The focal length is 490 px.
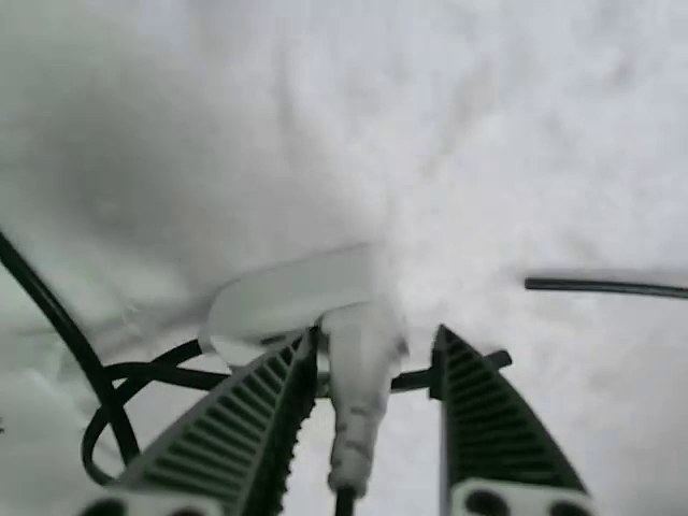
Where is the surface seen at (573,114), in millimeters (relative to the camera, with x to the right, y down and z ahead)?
(47, -28, 98)

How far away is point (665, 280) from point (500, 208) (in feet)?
0.16

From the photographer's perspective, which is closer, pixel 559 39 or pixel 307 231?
pixel 559 39

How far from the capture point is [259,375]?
0.11 meters

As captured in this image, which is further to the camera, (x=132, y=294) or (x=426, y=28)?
(x=132, y=294)

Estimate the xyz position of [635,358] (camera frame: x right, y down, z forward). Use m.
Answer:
(0.090, 0.031, 0.147)

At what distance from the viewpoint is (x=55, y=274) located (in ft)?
0.44

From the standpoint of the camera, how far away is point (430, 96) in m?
0.10

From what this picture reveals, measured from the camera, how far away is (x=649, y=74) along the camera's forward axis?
9.1cm

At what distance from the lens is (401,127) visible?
103mm

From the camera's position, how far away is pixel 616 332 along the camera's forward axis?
0.14 m

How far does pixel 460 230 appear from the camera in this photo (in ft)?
0.40

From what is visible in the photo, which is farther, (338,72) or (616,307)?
(616,307)

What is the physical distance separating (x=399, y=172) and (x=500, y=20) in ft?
0.12

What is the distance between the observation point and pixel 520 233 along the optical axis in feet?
0.39

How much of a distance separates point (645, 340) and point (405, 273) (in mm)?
74

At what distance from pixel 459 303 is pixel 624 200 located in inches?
1.89
